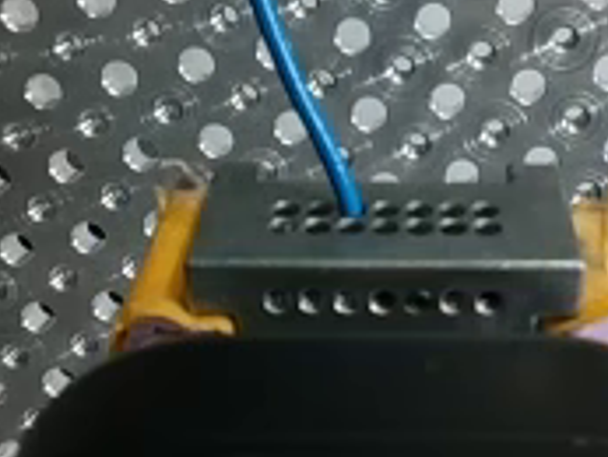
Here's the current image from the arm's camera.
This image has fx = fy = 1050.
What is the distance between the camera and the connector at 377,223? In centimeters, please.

11.9 cm.

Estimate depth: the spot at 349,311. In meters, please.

0.117 m.

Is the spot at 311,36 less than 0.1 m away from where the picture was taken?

No.

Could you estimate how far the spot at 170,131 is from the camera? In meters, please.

0.269 m.

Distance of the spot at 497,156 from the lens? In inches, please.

10.3 in.

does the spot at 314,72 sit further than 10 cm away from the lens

Yes.

